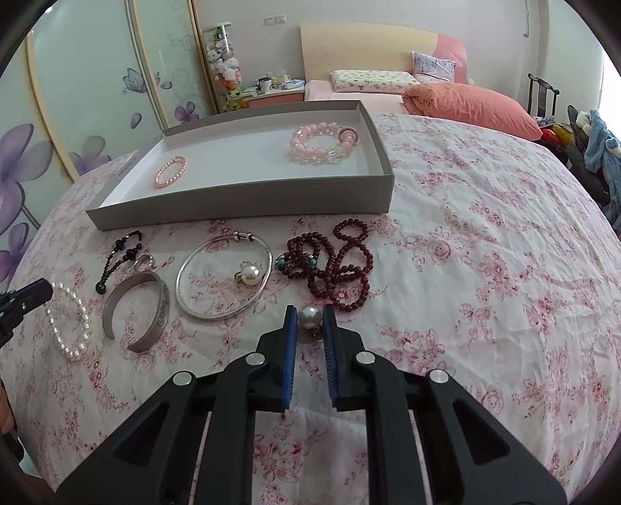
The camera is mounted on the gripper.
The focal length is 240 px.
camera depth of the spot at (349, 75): 141.4cm
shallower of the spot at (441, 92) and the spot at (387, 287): the spot at (387, 287)
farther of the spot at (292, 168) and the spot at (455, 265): the spot at (292, 168)
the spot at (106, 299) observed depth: 14.9cm
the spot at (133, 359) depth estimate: 11.6cm
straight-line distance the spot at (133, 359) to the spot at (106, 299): 7.3cm
